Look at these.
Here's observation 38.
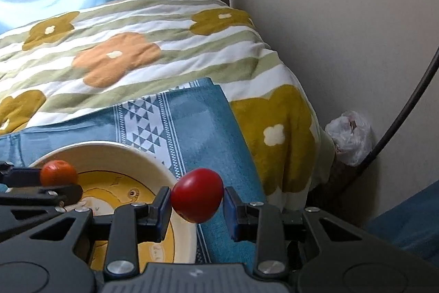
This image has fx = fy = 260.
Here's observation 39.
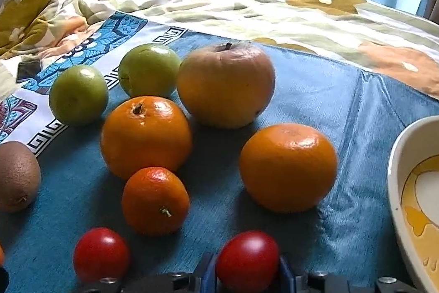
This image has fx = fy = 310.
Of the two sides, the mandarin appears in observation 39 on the right.
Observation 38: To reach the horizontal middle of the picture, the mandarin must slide right.
